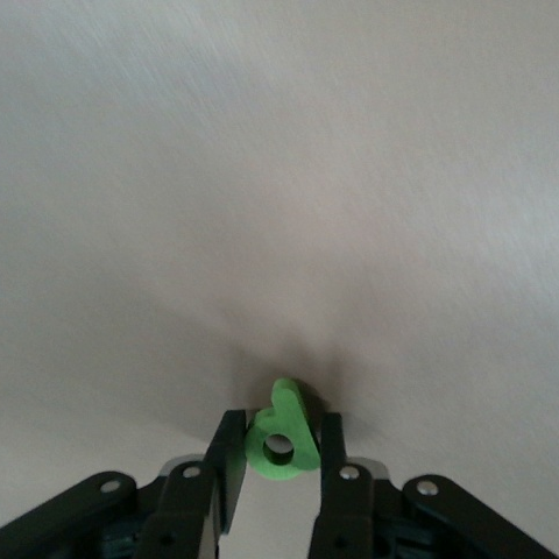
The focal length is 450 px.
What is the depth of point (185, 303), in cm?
15.3
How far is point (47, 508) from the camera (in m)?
0.101
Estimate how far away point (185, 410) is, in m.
0.162
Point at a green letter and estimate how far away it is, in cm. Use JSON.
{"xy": [280, 433], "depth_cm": 15.0}
